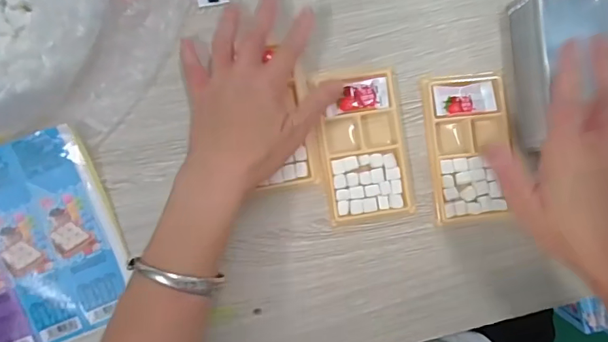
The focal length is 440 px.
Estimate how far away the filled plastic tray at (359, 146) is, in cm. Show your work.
Opposite edges: (349, 72), (375, 222)
True size ≈ 13.7 cm
Size in pixels = sqrt((375 - 349)^2 + (222 - 72)^2) = 152 px
Distance from the camera = focal length * true size / size in pixels = 440 * 13.7 / 152 = 39.7 cm
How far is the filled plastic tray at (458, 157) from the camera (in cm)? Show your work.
Opposite edges: (456, 75), (475, 221)
True size ≈ 13.4 cm
Size in pixels = sqrt((475 - 456)^2 + (221 - 75)^2) = 147 px
Distance from the camera = focal length * true size / size in pixels = 440 * 13.4 / 147 = 40.1 cm
